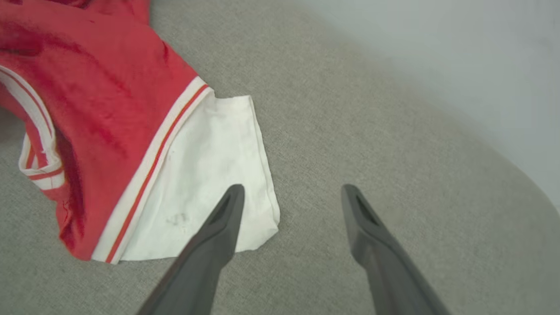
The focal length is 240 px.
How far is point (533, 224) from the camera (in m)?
0.29
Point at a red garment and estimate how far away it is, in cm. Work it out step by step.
Pixel: (74, 64)
Edge pixels: (23, 147), (170, 47)
Size in the image = sqrt((170 - 23)^2 + (147 - 47)^2) = 178 px
Physical size ≈ 13.9 cm
Distance = focal length * physical size / size in the image = 240 * 13.9 / 178 = 18.7 cm
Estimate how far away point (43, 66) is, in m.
0.18
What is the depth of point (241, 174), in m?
0.21
